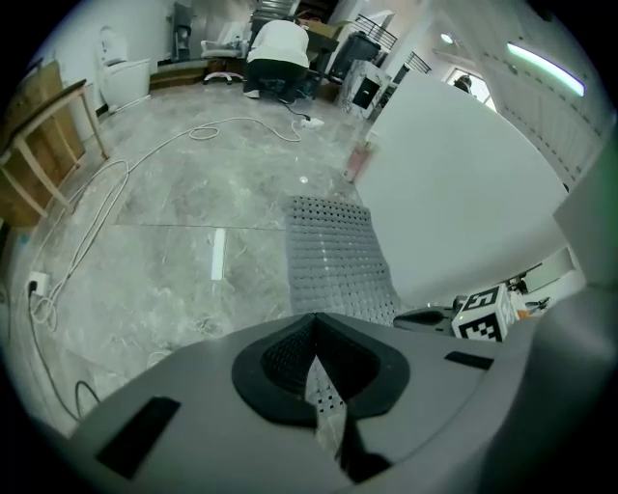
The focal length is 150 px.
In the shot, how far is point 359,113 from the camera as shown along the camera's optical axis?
5.773 ft

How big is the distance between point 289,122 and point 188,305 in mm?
1167

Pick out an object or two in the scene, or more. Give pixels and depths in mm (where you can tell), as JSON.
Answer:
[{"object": "mat", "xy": [332, 260], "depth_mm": 442}, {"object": "toilet", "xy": [121, 77]}]

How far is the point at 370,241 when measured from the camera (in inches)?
21.47

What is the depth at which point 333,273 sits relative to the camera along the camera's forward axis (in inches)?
16.64

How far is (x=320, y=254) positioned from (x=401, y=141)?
52.1 cm

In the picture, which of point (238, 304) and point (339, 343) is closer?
point (339, 343)

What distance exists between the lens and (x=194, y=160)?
17.45 inches

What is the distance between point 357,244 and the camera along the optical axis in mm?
513

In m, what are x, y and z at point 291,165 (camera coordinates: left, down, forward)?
(0.089, -0.348, 0.605)

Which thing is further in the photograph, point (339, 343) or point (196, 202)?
point (196, 202)

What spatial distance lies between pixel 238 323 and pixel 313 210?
407mm

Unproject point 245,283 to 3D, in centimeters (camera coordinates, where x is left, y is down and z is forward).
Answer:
(15.9, 9.8, 33.2)

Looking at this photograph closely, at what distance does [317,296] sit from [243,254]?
22.4cm

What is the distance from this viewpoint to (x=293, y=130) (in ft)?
2.607

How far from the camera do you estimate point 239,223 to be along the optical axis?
400 mm

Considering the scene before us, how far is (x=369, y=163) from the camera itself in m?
0.598
